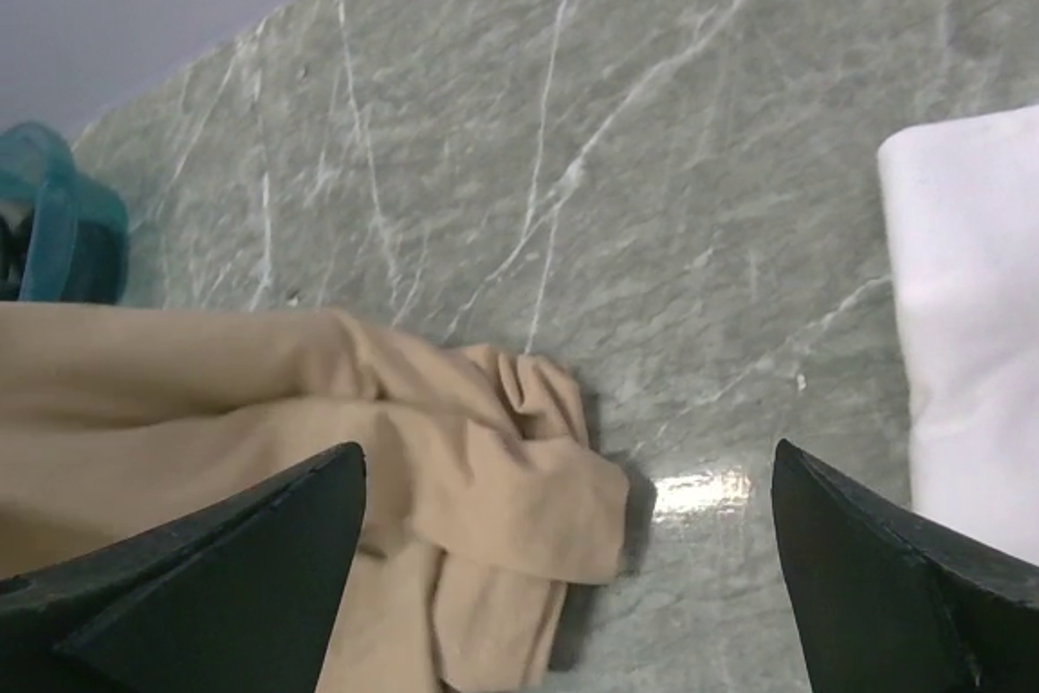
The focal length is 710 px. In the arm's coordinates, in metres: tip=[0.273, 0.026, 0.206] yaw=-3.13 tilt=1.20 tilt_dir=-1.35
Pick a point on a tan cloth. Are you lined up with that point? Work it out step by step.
Tan cloth: pixel (139, 415)
Going straight down, the gripper lands at: (792, 520)
Offset right in the picture ~ -0.292 m
Offset up in the picture ~ 0.052 m
Picture right, in the arm's axes = (cos(yaw), sin(yaw)) = (cos(-3.13), sin(-3.13)) = (-1.000, -0.012)
Picture up, in the arm's axes = (-sin(yaw), cos(yaw)) = (0.012, -1.000)
Move = offset right * picture right + offset up * picture up = -0.292 * (-1.000, -0.012) + 0.052 * (0.012, -1.000) = (0.293, -0.048) m
Target = tip + move = (0.273, 0.026) + (0.293, -0.048) = (0.566, -0.022) m
Distance to move = sqrt(0.293**2 + (-0.048)**2) = 0.297 m
Lined up (within 0.02 m)? 0.297 >= 0.02, so no
